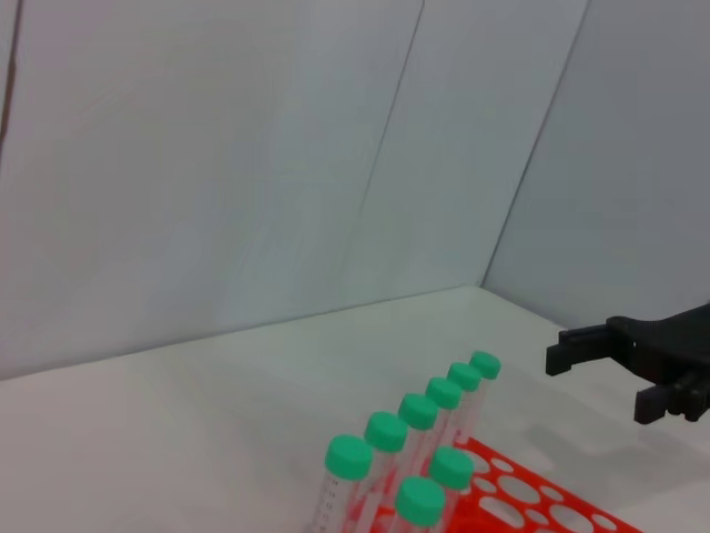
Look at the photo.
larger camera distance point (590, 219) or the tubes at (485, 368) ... Point (590, 219).
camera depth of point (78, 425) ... 46.1 centimetres.
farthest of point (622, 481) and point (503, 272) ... Point (503, 272).
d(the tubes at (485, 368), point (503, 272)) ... 63.8 centimetres.
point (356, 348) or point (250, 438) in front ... Point (250, 438).
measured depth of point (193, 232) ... 56.3 centimetres.
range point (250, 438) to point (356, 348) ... 22.8 centimetres.
